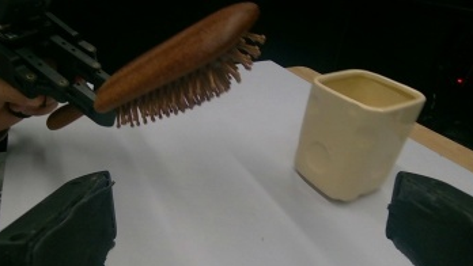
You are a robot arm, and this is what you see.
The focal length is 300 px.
- One statement says the cup is right of the image centre; another says it is left. Which should be accepted, the first or the second?
- The first.
- Suppose a toy car drives from the cup straight to the photo's right side. Does it have to cross the middle of the photo?
- No.
